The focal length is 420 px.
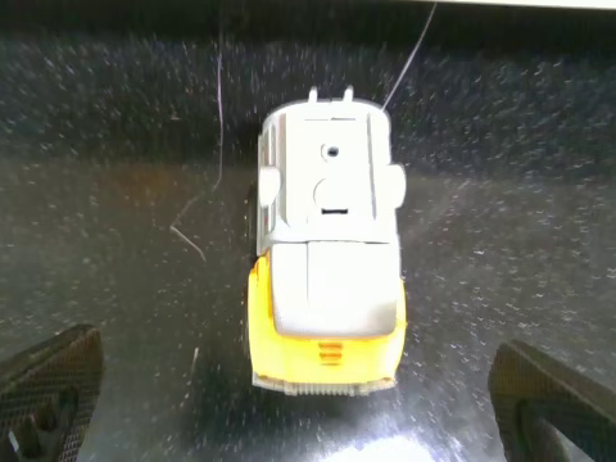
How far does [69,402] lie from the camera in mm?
84

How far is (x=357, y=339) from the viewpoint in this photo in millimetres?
129

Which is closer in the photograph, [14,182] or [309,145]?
[309,145]

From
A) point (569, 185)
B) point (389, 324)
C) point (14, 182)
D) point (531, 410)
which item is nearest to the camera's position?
point (531, 410)

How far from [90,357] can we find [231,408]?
0.319 ft

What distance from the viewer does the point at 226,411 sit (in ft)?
0.574

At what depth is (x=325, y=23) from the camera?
0.237 m

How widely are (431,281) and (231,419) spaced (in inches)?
4.31

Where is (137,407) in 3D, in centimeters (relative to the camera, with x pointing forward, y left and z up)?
(17.3, 7.3, -7.6)

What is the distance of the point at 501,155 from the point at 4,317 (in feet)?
0.834

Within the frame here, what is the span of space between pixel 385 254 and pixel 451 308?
8.5cm

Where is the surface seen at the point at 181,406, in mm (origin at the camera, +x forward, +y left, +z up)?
(174, 54, -75)

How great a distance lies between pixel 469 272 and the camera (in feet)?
0.664

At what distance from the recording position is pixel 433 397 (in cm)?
18.5

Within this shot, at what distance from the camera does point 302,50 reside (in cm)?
23.1

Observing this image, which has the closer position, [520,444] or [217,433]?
[520,444]

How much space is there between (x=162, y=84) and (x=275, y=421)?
17.8cm

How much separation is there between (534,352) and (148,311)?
0.501 feet

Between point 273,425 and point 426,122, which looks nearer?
point 273,425

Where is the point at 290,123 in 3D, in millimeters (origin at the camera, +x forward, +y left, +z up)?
(139, 6, 36)

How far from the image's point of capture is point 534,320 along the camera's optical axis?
199 millimetres

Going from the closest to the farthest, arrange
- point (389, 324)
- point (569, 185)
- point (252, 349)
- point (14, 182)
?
1. point (389, 324)
2. point (252, 349)
3. point (14, 182)
4. point (569, 185)

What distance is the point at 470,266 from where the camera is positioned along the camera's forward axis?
0.204 metres
